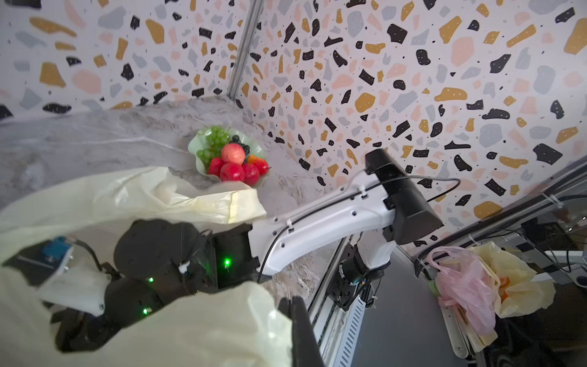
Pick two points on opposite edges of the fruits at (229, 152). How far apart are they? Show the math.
Actual size ~ 6.0 cm
Opposite edges: (221, 151), (245, 155)
Apparent size = sqrt((245 - 221)**2 + (155 - 151)**2) = 24 px
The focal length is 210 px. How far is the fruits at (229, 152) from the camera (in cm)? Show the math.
Distance from the camera = focal length * actual size / apparent size = 210 * 6.0 / 24 = 52.5 cm
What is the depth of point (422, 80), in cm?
60.5
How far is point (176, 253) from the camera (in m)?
0.203
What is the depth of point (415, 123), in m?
0.653
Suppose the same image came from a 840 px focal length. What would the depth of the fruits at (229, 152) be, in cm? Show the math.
Distance from the camera = focal length * actual size / apparent size = 840 * 6.0 / 24 = 210.0 cm
